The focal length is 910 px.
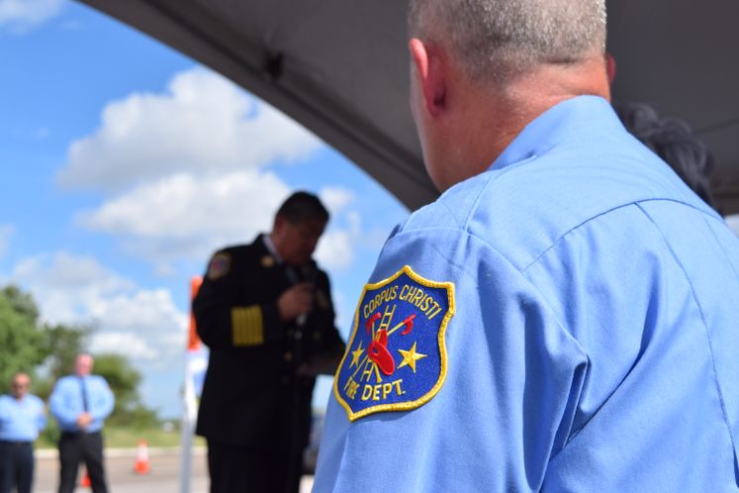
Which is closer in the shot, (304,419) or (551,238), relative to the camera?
(551,238)

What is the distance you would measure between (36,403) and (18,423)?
59 centimetres

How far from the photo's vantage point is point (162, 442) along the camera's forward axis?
35.4m

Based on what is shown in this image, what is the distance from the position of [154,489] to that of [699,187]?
14.6 metres

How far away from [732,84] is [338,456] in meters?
3.00

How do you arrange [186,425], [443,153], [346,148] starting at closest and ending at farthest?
[443,153] < [346,148] < [186,425]

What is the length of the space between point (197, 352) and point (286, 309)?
2237mm

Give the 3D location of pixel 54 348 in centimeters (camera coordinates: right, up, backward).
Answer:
(-1579, -514, -4578)

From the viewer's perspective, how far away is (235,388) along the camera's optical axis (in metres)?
3.30

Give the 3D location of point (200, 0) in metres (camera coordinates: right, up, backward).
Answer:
(-0.58, 0.84, -3.11)

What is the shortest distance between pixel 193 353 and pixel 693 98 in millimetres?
3170

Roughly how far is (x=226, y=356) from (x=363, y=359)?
8.37 ft

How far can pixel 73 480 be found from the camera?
28.9 ft

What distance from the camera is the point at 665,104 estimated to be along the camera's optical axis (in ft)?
11.6

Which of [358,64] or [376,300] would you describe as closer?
[376,300]

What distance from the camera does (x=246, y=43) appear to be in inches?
131

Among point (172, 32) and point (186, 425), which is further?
point (186, 425)

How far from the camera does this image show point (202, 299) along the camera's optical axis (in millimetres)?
3322

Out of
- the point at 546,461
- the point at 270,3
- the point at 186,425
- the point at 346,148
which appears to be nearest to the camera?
the point at 546,461

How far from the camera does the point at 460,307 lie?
797 millimetres

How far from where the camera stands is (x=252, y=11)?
3184mm

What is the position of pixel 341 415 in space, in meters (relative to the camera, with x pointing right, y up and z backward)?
(-0.03, -0.16, -0.87)

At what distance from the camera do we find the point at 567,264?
812 mm
